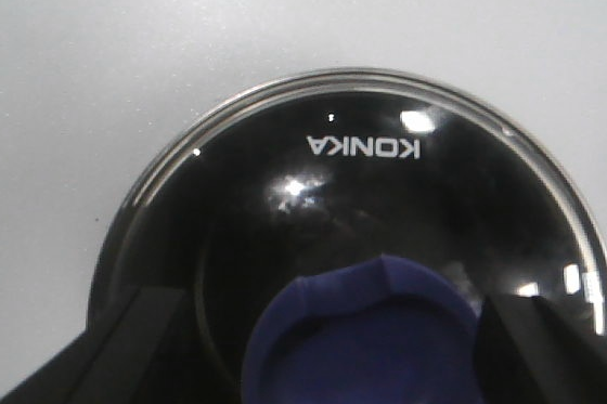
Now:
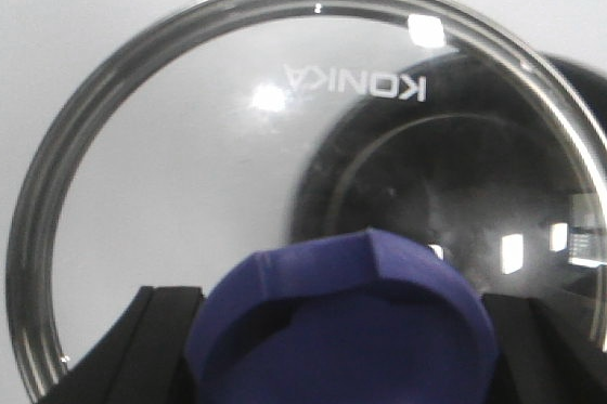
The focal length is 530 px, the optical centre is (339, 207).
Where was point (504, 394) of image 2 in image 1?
on the gripper
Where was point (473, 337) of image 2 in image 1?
on the gripper
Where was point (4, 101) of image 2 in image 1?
out of view
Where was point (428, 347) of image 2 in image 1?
on the gripper
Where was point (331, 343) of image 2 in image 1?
moved
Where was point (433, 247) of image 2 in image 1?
hidden
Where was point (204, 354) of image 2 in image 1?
on the gripper
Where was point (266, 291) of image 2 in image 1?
on the gripper
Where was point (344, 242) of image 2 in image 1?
on the gripper
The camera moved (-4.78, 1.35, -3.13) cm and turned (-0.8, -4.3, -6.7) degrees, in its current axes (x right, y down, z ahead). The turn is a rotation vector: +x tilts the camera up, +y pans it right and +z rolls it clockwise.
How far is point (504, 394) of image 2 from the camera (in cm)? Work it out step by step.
In image 1: it moves with the camera, so can't triangulate
Depth ≈ 8.8 cm
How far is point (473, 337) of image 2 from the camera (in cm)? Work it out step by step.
In image 1: it moves with the camera, so can't triangulate
Depth ≈ 8.9 cm
